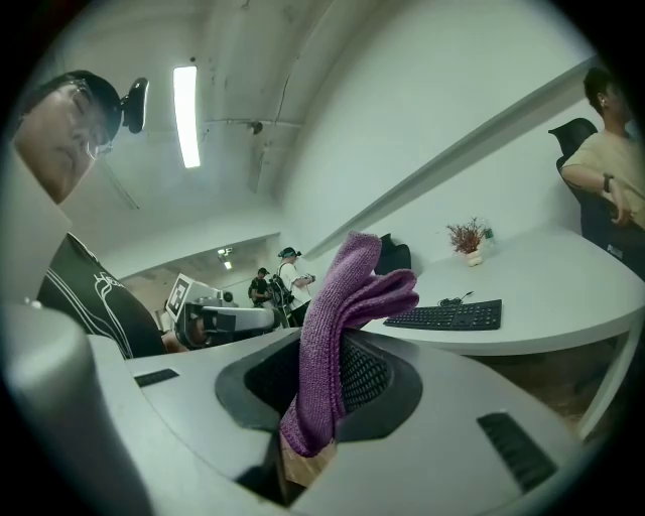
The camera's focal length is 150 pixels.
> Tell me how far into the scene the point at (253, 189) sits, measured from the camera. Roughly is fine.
2.9 m
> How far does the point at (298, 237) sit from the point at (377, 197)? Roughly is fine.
1.8 m
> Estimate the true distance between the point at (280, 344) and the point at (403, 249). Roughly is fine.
1.4 m
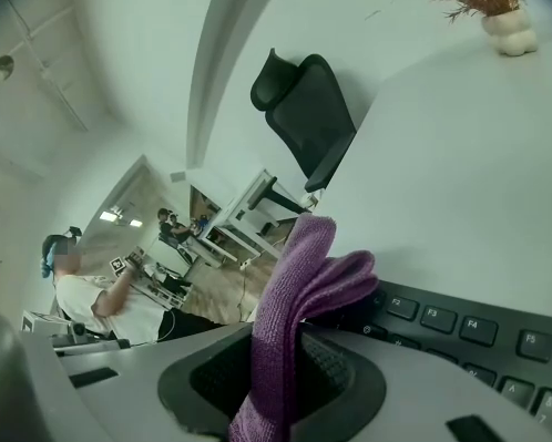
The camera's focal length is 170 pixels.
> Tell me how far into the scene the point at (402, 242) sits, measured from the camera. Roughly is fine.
0.1 m
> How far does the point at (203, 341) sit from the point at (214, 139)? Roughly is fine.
1.7 m
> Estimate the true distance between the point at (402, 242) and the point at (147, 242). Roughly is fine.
4.8 m
